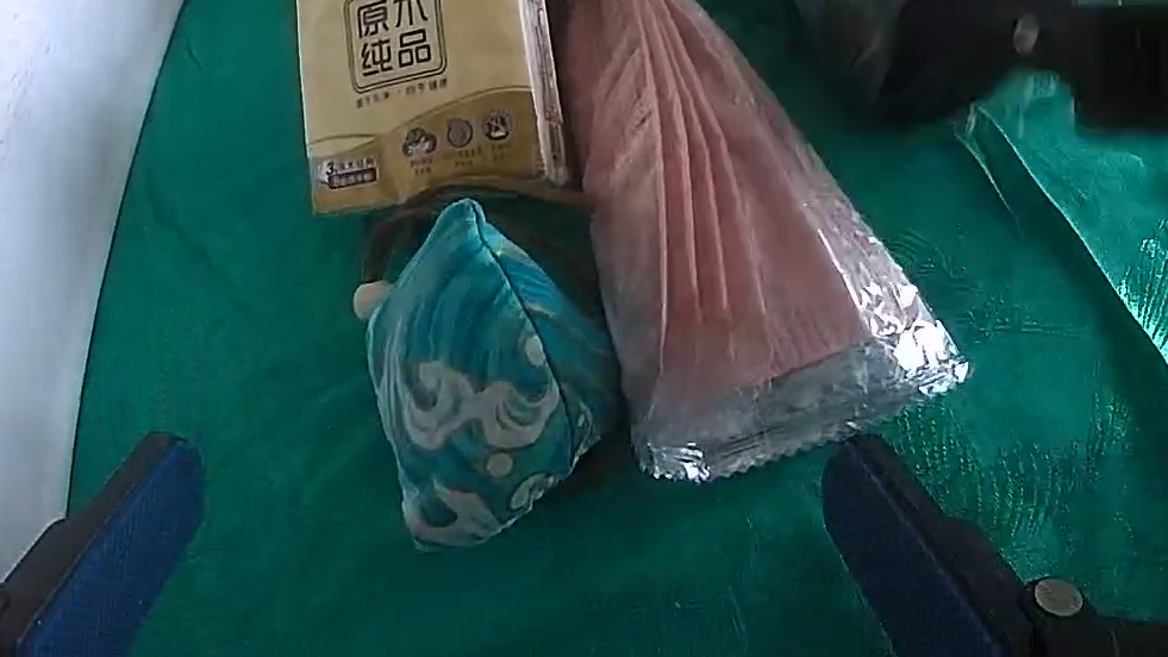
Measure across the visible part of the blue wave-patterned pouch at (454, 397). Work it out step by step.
True span: about 3.8 cm
Endpoints: (395, 460), (559, 286)
Span in pixels = sqrt((559 - 395)^2 + (460 - 286)^2) = 239 px
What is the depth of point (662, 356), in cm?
11.4
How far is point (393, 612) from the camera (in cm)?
11.6
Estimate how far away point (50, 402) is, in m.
0.143
